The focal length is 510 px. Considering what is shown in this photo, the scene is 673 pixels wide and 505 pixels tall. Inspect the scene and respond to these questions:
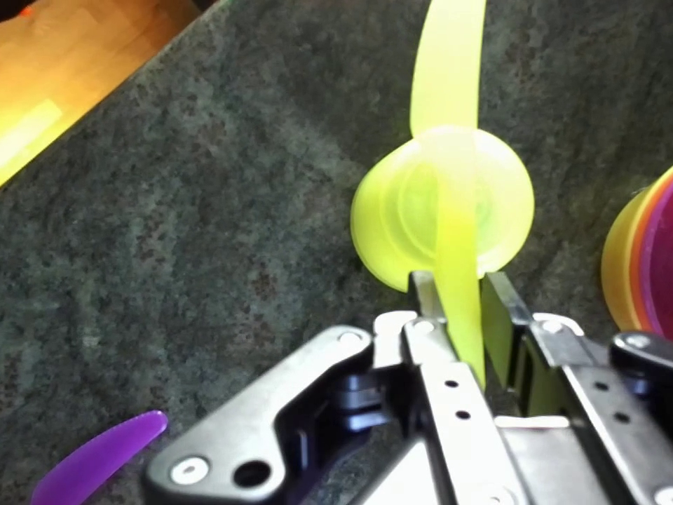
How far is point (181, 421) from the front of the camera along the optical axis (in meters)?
0.26

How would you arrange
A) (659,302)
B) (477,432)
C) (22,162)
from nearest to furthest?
1. (477,432)
2. (659,302)
3. (22,162)

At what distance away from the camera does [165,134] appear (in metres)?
0.27

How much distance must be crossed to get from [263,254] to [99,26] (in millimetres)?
1176

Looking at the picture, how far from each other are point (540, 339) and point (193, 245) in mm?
191

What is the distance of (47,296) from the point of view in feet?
0.87

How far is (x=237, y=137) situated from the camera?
26.7 centimetres

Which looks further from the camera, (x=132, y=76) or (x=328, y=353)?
(x=132, y=76)

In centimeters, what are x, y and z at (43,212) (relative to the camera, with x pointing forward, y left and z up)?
(26.7, 14.7, 2.0)

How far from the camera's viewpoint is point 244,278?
265 mm

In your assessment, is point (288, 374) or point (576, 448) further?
point (288, 374)

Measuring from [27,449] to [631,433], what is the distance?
0.921 feet

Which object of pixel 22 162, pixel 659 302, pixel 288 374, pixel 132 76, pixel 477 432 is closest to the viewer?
pixel 477 432

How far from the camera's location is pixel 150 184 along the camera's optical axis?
26.7cm

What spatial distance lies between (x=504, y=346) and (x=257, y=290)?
151mm

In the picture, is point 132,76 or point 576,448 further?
point 132,76

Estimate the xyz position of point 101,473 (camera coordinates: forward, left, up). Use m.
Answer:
(0.261, 0.116, -0.110)

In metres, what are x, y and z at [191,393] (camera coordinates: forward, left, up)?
(0.264, 0.073, -0.071)

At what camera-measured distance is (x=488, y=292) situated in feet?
0.53

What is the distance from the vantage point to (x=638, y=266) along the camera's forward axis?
8.20 inches

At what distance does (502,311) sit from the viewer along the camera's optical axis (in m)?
0.14

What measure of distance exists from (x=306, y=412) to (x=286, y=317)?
16.4cm

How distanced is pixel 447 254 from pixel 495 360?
38 mm
